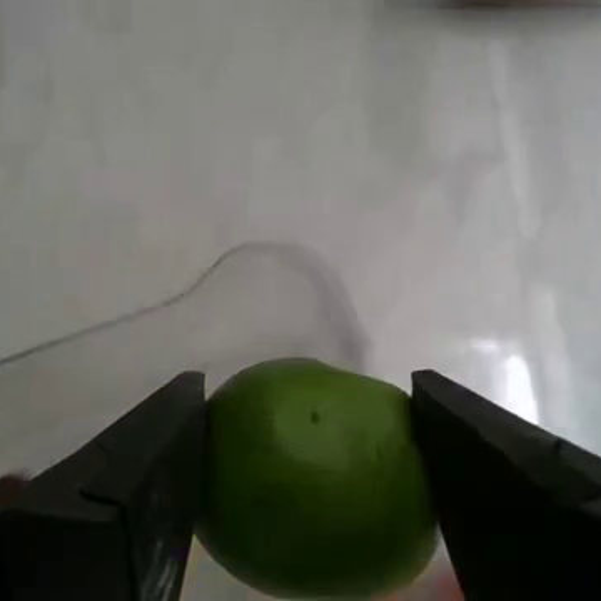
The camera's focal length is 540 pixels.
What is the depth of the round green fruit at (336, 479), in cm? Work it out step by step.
Real size ≈ 3.9 cm
Opposite edges: (204, 479), (426, 479)
Size in the image = 426 − 204 = 222 px
Distance from the camera = focal length × real size ÷ size in the image = 540 × 3.9 ÷ 222 = 9.5 cm
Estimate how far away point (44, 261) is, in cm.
35.7
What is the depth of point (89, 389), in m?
0.317
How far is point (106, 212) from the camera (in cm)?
36.0
